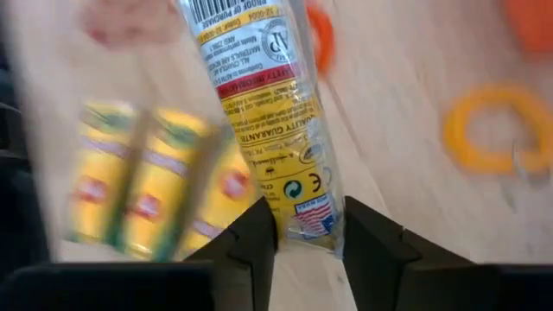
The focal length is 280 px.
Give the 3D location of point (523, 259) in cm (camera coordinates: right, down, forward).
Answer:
(12.5, 5.3, 14.2)

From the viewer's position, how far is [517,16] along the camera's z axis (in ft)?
0.497

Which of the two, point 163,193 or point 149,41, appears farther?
point 149,41

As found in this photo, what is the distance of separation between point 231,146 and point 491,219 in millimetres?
147

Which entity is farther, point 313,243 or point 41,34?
point 41,34

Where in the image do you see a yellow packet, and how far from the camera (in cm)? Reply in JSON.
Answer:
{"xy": [269, 113], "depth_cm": 7.1}

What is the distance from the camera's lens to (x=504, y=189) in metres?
0.147

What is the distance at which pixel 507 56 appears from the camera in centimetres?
15.2

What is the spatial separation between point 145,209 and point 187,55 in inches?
4.37

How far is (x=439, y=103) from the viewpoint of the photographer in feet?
0.519

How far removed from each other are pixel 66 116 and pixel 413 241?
0.263m

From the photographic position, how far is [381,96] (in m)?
0.166

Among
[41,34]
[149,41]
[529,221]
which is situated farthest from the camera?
[41,34]

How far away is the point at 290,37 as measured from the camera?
6.7cm

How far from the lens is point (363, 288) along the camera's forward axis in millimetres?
77

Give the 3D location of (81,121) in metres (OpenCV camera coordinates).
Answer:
(-0.156, -0.027, 0.221)

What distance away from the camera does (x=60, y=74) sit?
23.0 cm

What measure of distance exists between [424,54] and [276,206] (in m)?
0.139
